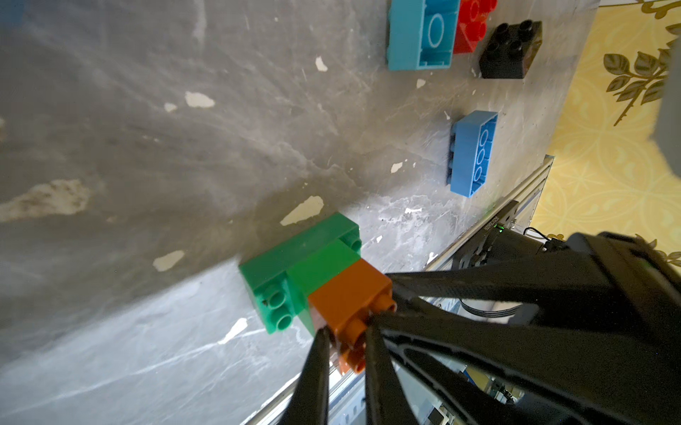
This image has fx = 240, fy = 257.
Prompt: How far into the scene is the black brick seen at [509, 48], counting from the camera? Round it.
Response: 18 centimetres

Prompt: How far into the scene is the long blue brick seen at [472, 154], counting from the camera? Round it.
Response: 20 centimetres

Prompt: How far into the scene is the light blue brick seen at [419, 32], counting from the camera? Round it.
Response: 11 centimetres

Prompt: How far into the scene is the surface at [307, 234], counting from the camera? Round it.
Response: 13 centimetres

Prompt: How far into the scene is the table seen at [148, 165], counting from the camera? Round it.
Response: 8 centimetres

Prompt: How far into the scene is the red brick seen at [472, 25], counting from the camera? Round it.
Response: 14 centimetres

